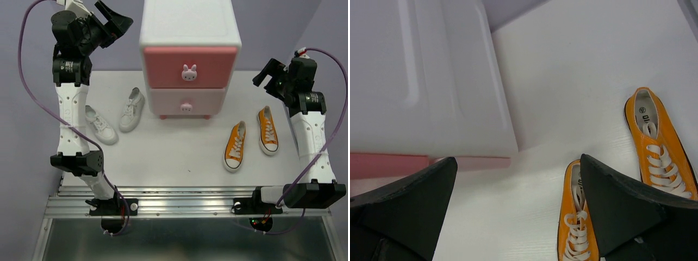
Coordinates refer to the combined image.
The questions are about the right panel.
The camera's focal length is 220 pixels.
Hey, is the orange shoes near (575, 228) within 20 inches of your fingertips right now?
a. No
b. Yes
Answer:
b
